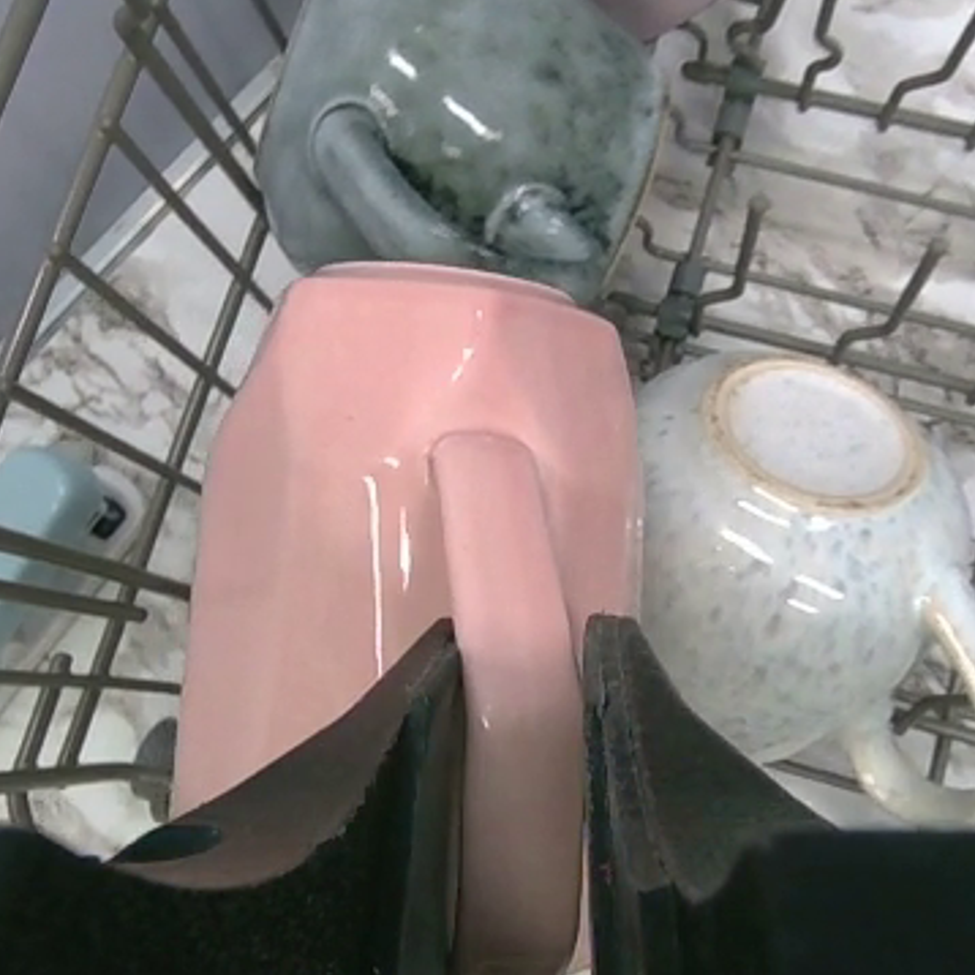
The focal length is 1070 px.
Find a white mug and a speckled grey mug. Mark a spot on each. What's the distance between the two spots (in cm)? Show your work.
White mug: pixel (804, 510), depth ~ 23.0 cm
Speckled grey mug: pixel (467, 115), depth ~ 23.3 cm
Gap in the image plane ~ 11.3 cm
Depth gap = 23.3 - 23.0 = 0.3 cm
Distance = sqrt(gap in the image plane**2 + depth gap**2) = sqrt(11.3**2 + 0.3**2) = 11.3 cm
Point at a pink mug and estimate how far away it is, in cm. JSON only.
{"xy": [423, 461], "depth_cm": 16.1}
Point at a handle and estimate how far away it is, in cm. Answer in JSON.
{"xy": [957, 616], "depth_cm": 23.4}
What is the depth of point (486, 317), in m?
0.172
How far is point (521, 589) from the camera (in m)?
0.137
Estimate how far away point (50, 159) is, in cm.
38.2
